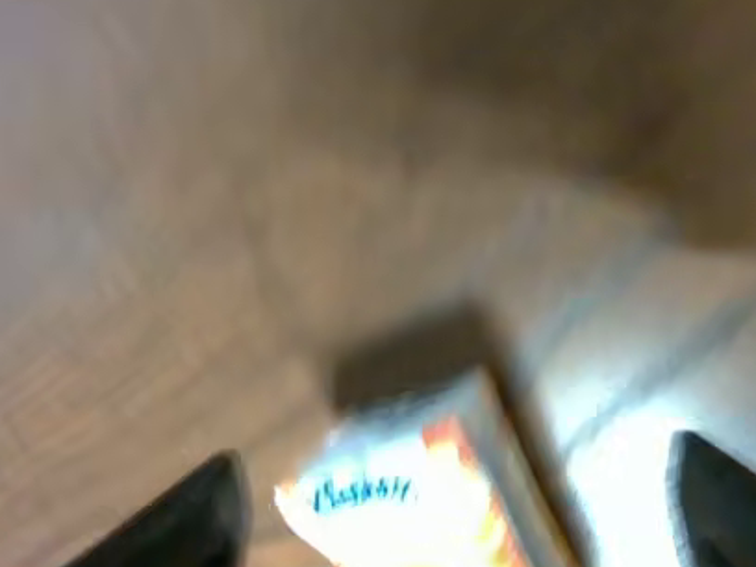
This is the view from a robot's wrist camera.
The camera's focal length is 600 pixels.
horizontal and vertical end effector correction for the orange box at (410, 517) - 1 centimeter left; 3 centimeters down
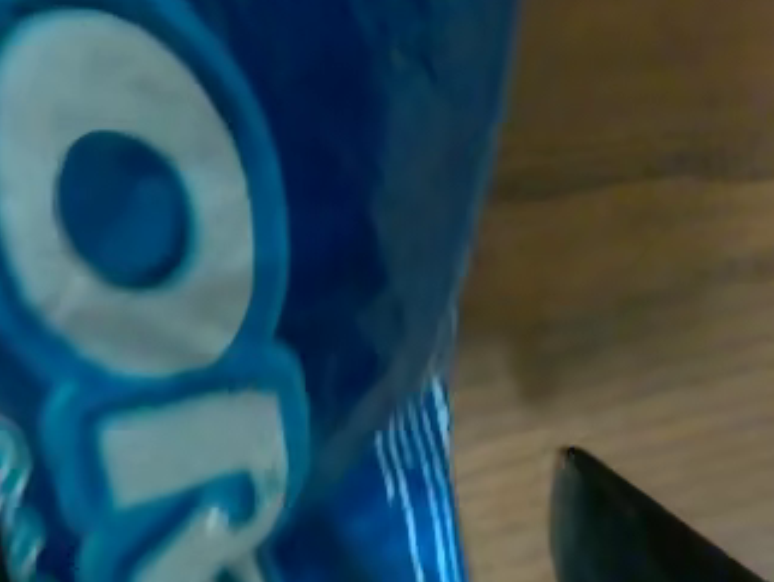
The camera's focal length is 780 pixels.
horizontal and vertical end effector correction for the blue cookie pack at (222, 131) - 1 centimeter left; 5 centimeters up
